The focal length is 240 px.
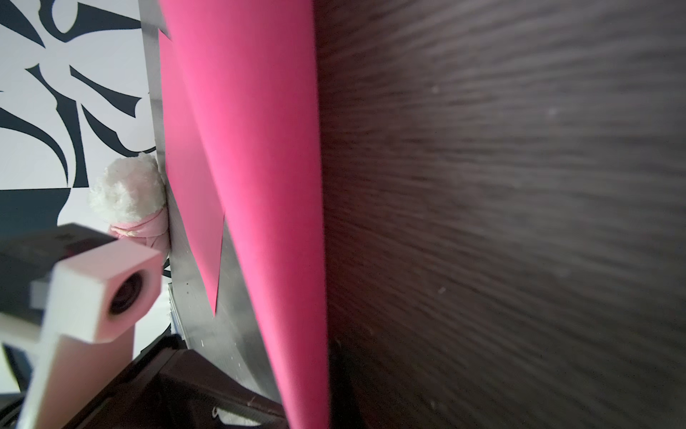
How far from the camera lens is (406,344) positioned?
7.3 cm

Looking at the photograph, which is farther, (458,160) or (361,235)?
(361,235)

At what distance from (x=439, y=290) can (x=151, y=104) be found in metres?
0.619

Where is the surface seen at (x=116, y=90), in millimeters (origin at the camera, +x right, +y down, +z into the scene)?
(-451, -246, 501)

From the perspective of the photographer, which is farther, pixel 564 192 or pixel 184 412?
pixel 184 412

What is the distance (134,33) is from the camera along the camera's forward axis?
0.494 m

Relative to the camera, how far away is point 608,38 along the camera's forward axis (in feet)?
0.118

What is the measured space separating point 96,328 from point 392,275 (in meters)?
0.107

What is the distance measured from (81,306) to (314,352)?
0.082 meters

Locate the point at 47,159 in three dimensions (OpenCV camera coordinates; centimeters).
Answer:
(-55.8, -10.5, 47.0)

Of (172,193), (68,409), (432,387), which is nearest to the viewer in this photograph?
(432,387)

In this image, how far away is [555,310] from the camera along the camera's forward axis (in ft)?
0.147

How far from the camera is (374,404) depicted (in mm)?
87

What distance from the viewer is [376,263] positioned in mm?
78

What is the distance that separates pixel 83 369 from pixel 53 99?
0.616 metres

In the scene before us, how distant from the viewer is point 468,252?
5.5cm

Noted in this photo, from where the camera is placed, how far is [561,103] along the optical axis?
0.132 feet
